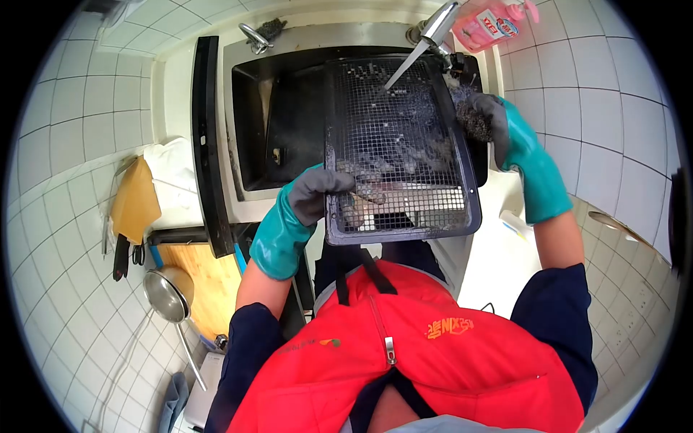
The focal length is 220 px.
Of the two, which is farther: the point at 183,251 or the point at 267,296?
the point at 183,251

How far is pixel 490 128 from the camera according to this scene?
0.294 m

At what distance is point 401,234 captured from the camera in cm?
34.3

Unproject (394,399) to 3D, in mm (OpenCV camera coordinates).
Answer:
(47, 174, 166)

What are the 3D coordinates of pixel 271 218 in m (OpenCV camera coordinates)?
(-0.144, -0.011, 0.404)

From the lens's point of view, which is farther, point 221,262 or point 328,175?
point 221,262

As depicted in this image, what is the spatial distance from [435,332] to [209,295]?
0.692m

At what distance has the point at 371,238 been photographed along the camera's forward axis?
0.347m

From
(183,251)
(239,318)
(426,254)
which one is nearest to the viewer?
(239,318)

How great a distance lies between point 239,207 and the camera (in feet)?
1.791

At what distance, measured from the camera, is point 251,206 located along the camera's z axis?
0.548m

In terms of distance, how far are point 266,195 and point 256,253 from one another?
7.87 inches

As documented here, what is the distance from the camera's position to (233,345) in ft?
0.847

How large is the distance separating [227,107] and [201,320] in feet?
2.413

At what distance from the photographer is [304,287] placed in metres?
1.178

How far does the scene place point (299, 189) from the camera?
36.1cm

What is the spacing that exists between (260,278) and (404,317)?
24.5cm

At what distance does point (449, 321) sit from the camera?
0.723 feet

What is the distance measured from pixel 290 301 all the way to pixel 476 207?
1.022 metres

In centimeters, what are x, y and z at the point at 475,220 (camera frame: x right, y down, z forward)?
(21.4, -0.7, 32.7)

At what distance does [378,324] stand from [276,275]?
20.0 cm

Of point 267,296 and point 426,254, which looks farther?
point 426,254

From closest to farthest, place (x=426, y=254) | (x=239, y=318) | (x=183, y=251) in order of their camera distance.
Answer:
1. (x=239, y=318)
2. (x=183, y=251)
3. (x=426, y=254)
